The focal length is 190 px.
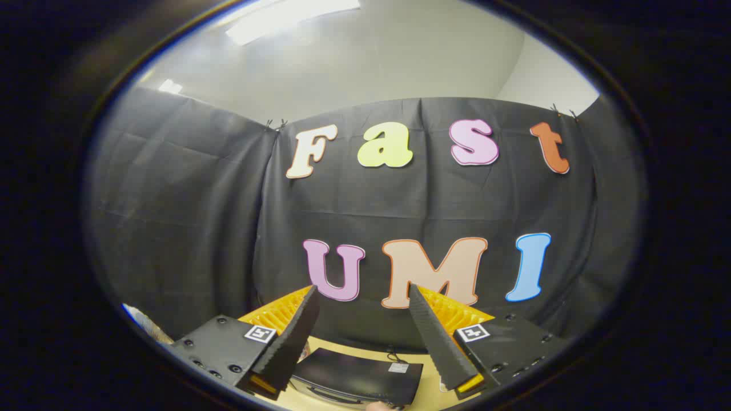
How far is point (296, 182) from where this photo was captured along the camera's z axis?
33.90 inches

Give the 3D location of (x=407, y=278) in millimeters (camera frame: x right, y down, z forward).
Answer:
(131, 263, 611)

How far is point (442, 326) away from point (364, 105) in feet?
3.410

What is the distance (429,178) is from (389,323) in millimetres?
666

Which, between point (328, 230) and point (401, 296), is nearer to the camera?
point (401, 296)

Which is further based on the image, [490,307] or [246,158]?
[246,158]

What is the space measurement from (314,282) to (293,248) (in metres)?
0.202

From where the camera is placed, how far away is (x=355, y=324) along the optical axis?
672 millimetres

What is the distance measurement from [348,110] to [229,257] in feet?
3.425

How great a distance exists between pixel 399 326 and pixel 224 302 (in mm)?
807

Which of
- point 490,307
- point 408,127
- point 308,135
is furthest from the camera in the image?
point 308,135

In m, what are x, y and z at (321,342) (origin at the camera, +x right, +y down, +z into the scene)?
(-0.231, 0.704, 0.655)

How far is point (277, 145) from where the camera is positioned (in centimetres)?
96.9

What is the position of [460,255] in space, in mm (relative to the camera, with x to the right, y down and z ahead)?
(306, 166, 569)

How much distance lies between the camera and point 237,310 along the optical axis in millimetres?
623

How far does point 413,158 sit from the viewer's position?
69.2 cm

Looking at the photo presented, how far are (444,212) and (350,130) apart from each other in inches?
23.98

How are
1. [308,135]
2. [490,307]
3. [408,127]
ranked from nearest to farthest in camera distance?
[490,307], [408,127], [308,135]

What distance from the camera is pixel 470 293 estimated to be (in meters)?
0.531

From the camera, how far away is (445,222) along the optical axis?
611 millimetres

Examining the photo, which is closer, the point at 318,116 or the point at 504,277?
the point at 504,277

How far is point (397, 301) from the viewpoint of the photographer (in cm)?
61.4

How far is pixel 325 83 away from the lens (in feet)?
2.717
